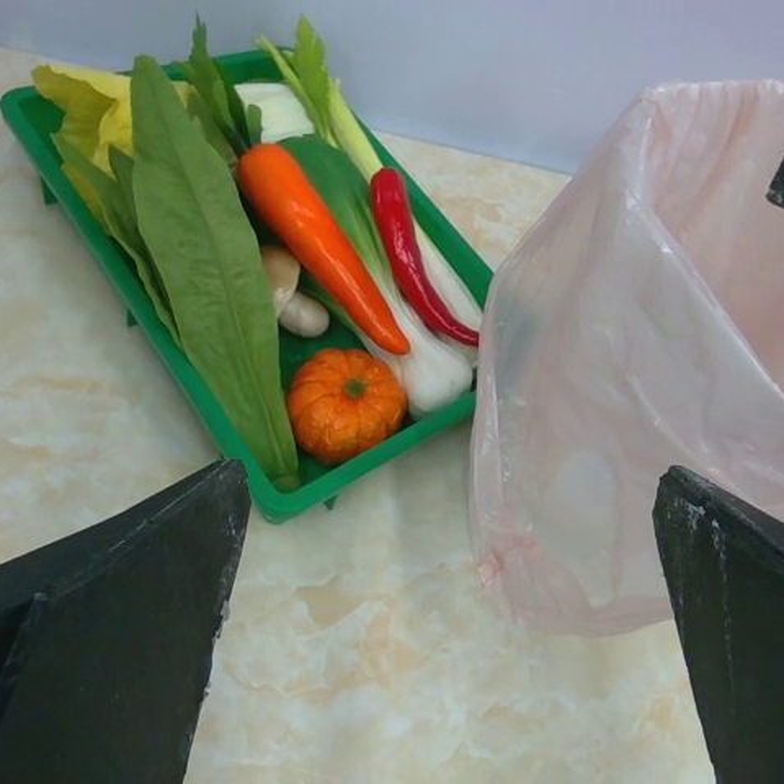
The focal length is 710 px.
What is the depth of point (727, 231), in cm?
39.7
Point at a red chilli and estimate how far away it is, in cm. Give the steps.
Location: (387, 183)
Endpoints: (372, 176), (452, 339)
Size in the image = √((452 − 372)² + (339 − 176)²) = 182 px
Real size ≈ 13.2 cm
Distance from the camera = focal length × real size ÷ size in the image = 710 × 13.2 ÷ 182 = 51.5 cm
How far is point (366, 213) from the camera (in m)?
0.514
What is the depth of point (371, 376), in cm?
46.5
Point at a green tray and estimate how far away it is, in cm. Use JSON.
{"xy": [31, 115], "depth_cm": 49.7}
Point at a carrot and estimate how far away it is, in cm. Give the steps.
Location: (276, 187)
Endpoints: (248, 149), (403, 355)
Size in the image = √((403 − 248)² + (355 − 149)²) = 258 px
Real size ≈ 17.5 cm
Distance from the camera = focal length × real size ÷ size in the image = 710 × 17.5 ÷ 258 = 48.2 cm
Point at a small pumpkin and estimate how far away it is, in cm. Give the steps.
Location: (348, 400)
Endpoints: (293, 427), (392, 373)
Size in the image = √((392 − 293)² + (427 − 373)²) = 113 px
Real size ≈ 7.3 cm
Distance from the camera = focal length × real size ÷ size in the image = 710 × 7.3 ÷ 113 = 45.9 cm
